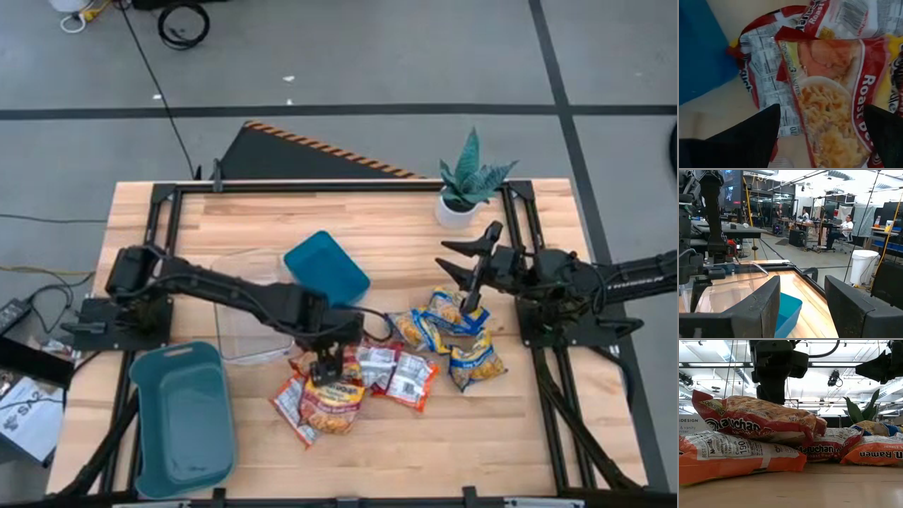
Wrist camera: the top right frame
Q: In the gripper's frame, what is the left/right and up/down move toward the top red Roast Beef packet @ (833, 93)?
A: Right by 0.006 metres and up by 0.013 metres
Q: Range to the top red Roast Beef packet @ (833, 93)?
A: About 0.107 metres
